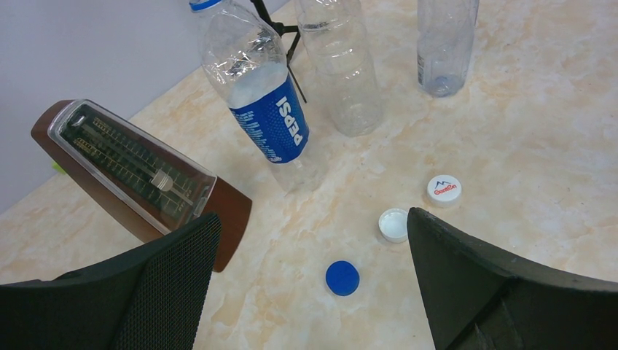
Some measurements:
If the blue cap at 342,273 tows the white cap at 443,186 behind it, which way is the pair heading in the image, right or left? Left.
If you stood facing the lens, would the blue cap at 342,273 be on your right compared to the white cap at 443,186? Yes.
